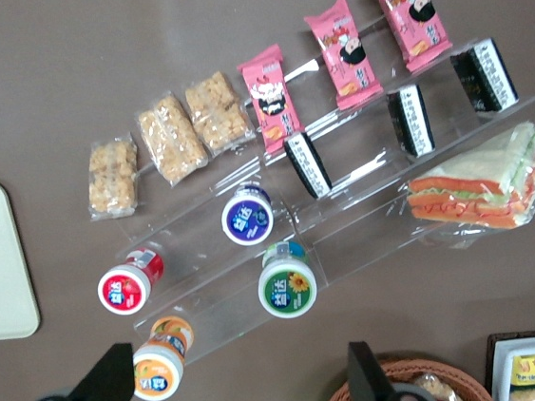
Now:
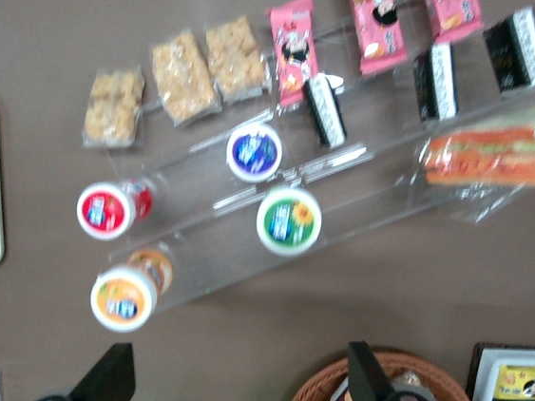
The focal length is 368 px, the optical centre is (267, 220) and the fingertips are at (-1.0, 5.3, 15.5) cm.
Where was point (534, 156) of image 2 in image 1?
[503, 204]
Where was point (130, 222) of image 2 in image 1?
[147, 295]
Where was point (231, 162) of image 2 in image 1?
[227, 232]
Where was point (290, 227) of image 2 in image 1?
[289, 296]
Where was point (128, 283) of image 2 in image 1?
[155, 362]
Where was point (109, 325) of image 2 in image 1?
[147, 398]
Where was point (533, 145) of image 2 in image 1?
[500, 196]
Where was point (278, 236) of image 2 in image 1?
[280, 304]
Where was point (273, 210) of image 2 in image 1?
[271, 283]
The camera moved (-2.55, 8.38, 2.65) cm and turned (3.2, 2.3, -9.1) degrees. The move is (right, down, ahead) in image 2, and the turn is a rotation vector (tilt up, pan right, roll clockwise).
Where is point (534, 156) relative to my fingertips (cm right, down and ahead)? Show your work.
In image 1: (503, 204)
Lens distortion: small
Corrected for the turn = (503, 204) rotated by (-3.2, -2.3, 9.1) degrees = (481, 260)
Parallax in y = 260 - 156 = 104 px
Pixels from centre = 260 - 220 = 40 px
Depth = (focal length * move down - pixels from centre * move ahead) / parallax = (368 * 8.38 - 40 * 2.65) / 104 = (3083.84 - 106) / 104 = 2977.84 / 104 = 28.6 cm
Right of the camera ~ 21.1 cm
Down from the camera ~ -5.0 cm
Offset = (right, down, depth) - fingertips = (21.1, -5.0, 28.6) - (-1.0, 5.3, 15.5) = (22.1, -10.3, 13.1) cm
Would the fingertips close on that exact spot? no
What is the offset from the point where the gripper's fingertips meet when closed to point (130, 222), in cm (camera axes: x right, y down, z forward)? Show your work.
In image 1: (147, 295)
Lens distortion: small
Corrected for the turn = (147, 295) rotated by (-3.2, -2.3, 9.1) degrees = (117, 296)
Parallax in y = 296 - 222 = 74 px
Pixels from centre = 296 - 220 = 76 px
Depth = (focal length * move down - pixels from centre * move ahead) / parallax = (368 * 8.38 - 76 * 2.65) / 74 = (3083.84 - 201.4) / 74 = 2882.44 / 74 = 39.0 cm
Right of the camera = (x - centre x) * depth / focal length = (130 - 267) * 39.0 / 368 = -14.5 cm
Down from the camera = (y - centre y) * depth / focal length = (222 - 220) * 39.0 / 368 = 0.2 cm
Offset = (right, down, depth) - fingertips = (-14.5, 0.2, 39.0) - (-1.0, 5.3, 15.5) = (-13.5, -5.1, 23.5) cm
Would the fingertips close on that exact spot? no
